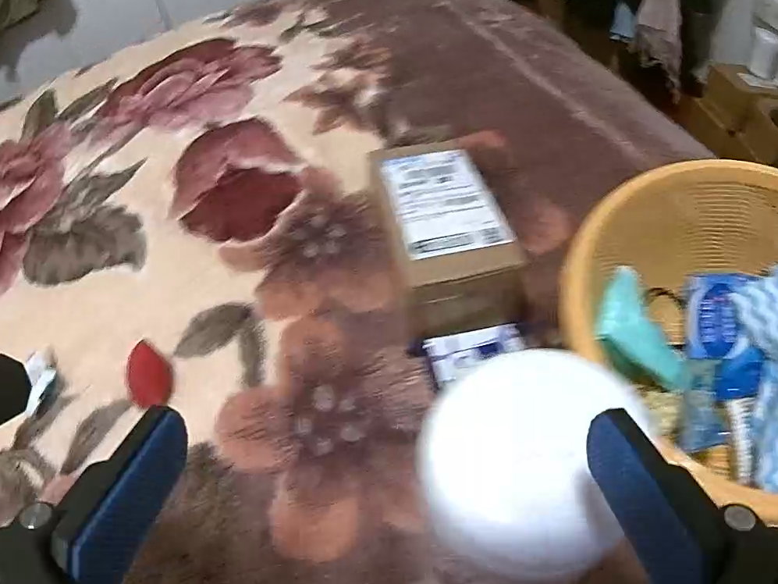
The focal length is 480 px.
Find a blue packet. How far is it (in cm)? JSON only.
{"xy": [719, 333], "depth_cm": 27.6}
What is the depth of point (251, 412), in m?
0.342
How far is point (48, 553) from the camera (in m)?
0.055
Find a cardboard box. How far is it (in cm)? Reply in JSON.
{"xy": [450, 224], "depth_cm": 35.0}
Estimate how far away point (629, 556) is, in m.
0.232
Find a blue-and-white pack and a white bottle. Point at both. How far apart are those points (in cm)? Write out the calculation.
Blue-and-white pack: pixel (474, 345), depth ≈ 33.9 cm
White bottle: pixel (520, 474), depth ≈ 15.9 cm
Difference across the image ≈ 3.0 cm
Depth difference = 33.9 - 15.9 = 18.0 cm
Total distance = √(difference across the image² + depth difference²) = √(3.0² + 18.0²) = 18.2 cm
